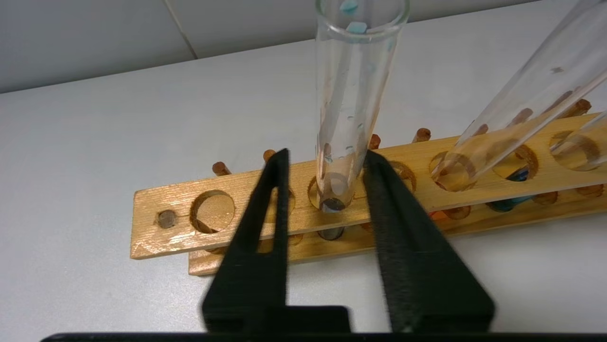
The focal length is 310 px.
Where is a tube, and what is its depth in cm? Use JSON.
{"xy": [563, 70], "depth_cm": 8.2}
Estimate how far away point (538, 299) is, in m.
0.197
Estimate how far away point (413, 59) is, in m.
0.295
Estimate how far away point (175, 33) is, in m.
0.305
